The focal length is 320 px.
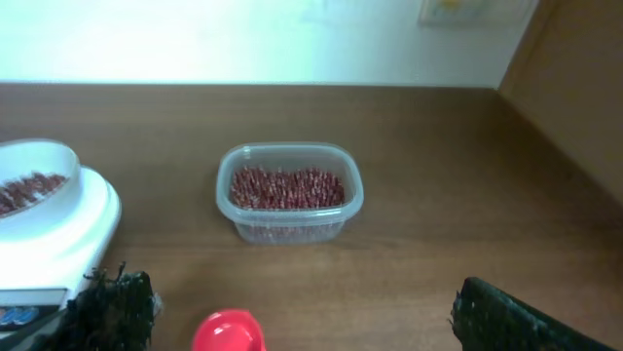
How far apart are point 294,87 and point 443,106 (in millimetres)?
317

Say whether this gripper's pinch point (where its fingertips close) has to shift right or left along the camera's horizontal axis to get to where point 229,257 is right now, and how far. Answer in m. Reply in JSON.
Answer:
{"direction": "left", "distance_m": 0.091}

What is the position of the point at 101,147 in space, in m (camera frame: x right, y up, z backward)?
(-0.323, 0.043, -0.490)

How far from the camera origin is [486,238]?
41.0cm

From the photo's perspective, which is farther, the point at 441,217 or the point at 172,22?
the point at 172,22

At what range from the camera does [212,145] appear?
51.1cm

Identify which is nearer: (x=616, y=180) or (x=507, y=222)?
(x=507, y=222)

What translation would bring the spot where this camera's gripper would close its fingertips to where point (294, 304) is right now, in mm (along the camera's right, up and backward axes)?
(-15, -100, -234)

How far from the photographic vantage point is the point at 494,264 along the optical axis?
1.251 feet

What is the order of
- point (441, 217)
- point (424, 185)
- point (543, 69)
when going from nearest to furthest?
point (441, 217), point (424, 185), point (543, 69)

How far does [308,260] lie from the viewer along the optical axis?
36.8 centimetres

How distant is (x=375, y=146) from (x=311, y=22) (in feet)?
0.899

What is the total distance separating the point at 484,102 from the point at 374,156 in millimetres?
348

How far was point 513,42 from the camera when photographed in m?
0.674

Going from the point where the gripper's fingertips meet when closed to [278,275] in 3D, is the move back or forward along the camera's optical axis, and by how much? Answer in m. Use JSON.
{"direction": "forward", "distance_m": 0.257}

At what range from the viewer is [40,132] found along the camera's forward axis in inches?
20.01

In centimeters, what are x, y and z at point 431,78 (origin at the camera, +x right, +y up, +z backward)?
(27.9, 21.9, -71.4)

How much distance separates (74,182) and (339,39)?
1.682ft

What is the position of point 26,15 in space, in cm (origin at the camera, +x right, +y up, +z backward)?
(-48.9, 27.7, -54.4)

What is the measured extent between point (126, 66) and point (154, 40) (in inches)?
3.32

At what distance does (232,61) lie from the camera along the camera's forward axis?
2.095ft

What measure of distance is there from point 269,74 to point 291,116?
0.449 ft

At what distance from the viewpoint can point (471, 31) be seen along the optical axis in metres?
0.649

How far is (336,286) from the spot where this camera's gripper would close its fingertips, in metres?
0.268

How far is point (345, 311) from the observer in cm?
32.7

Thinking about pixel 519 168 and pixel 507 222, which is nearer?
pixel 507 222

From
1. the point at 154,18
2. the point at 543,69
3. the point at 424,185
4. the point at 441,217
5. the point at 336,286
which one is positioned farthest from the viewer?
the point at 543,69
